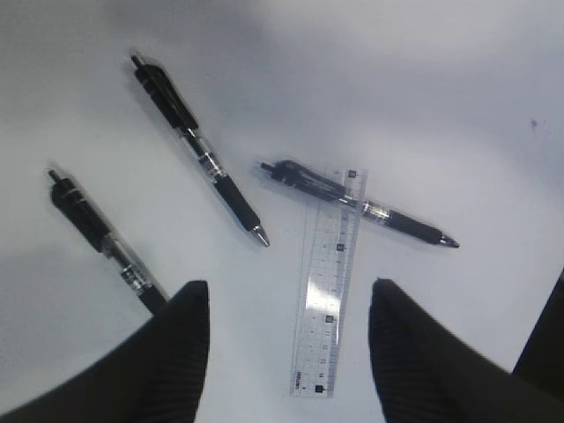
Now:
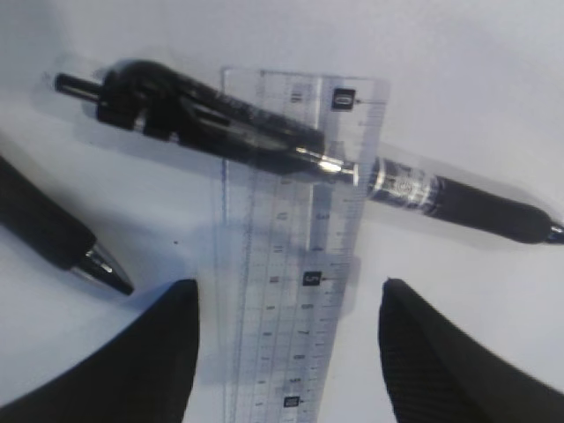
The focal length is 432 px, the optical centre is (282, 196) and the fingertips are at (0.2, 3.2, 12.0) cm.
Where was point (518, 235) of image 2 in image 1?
[426, 239]
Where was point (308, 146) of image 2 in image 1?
[339, 190]
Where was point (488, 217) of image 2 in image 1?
[412, 228]
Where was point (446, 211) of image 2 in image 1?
[393, 223]
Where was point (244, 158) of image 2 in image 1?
[316, 194]
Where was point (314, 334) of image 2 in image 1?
[340, 278]
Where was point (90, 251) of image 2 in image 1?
[257, 226]
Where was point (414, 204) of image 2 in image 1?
[380, 218]
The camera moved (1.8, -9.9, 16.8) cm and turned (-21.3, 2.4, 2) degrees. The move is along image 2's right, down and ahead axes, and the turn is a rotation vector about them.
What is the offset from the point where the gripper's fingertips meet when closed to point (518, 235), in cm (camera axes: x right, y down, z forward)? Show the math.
Match in image 1: (426, 239)
Lens distortion: small
Without the rotation = (426, 239) rotated by (21.3, -2.4, -2) degrees = (409, 71)
Shift in y = 71 - 235 = -164 px
Pixels from centre = 71 - 196 = -125 px
Depth = (focal length * move down - pixels from centre * move ahead) / shift = (432 * (-9.9) - (-125) * 16.8) / (-164) = (-4276.8 - (-2100)) / (-164) = -2176.8 / (-164) = 13.3 cm
Right of the camera = (x - centre x) * depth / focal length = (518 - 282) * 13.3 / 432 = 7.3 cm
Down from the camera = (y - centre y) * depth / focal length = (235 - 196) * 13.3 / 432 = 1.2 cm
Offset = (right, down, depth) - fingertips = (7.3, 1.2, 13.3) - (0.2, 3.2, 12.0) = (7.1, -2.0, 1.3) cm
Would closing now pinch that exact spot? no
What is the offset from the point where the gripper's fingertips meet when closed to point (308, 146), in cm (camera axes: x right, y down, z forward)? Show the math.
Match in image 1: (339, 190)
Lens distortion: small
Without the rotation = (339, 190) rotated by (21.3, -2.4, -2) degrees = (321, 19)
Shift in y = 19 - 146 = -127 px
Pixels from centre = 19 - 196 = -177 px
Depth = (focal length * move down - pixels from centre * move ahead) / shift = (432 * (-9.9) - (-177) * 16.8) / (-127) = (-4276.8 - (-2973.6)) / (-127) = -1303.2 / (-127) = 10.3 cm
Right of the camera = (x - centre x) * depth / focal length = (308 - 282) * 10.3 / 432 = 0.6 cm
Down from the camera = (y - centre y) * depth / focal length = (146 - 196) * 10.3 / 432 = -1.2 cm
Offset = (right, down, depth) - fingertips = (0.6, -1.2, 10.3) - (0.2, 3.2, 12.0) = (0.4, -4.4, -1.7) cm
Would closing now pinch that exact spot? no
